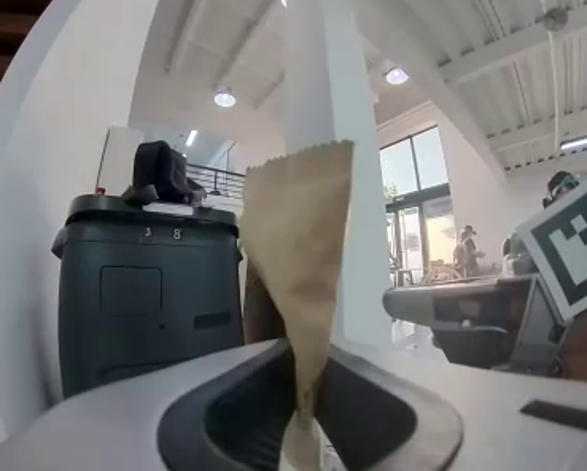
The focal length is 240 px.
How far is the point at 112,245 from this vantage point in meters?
0.526

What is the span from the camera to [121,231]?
21.38 inches

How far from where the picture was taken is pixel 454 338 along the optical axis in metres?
0.151

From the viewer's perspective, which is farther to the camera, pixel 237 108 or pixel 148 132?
pixel 237 108

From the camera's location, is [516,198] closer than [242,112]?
Yes

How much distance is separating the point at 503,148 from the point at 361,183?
3.972 metres

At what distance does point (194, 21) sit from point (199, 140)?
2937mm

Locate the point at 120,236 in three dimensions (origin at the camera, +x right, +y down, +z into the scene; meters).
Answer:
(-0.441, 0.005, 0.540)

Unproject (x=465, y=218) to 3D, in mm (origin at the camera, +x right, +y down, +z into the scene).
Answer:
(3875, -353, 4702)

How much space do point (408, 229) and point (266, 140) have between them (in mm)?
4600

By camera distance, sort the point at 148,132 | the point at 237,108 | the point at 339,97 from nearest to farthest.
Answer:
the point at 339,97 < the point at 148,132 < the point at 237,108

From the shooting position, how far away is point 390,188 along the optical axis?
638.5cm

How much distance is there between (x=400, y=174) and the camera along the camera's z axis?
6.146 metres

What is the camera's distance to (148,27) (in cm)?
176.7

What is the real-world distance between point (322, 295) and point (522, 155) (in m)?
5.598

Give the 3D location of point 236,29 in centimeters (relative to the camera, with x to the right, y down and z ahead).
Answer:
(-123.1, -426.7, 397.8)

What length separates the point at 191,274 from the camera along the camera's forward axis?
64.8cm

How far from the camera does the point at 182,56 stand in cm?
437.9

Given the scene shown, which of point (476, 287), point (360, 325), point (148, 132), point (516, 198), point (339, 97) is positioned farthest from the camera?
point (148, 132)

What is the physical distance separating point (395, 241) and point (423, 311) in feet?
21.304

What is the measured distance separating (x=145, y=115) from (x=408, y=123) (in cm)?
669.2

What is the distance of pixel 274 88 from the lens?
5.445 meters

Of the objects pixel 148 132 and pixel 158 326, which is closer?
pixel 158 326
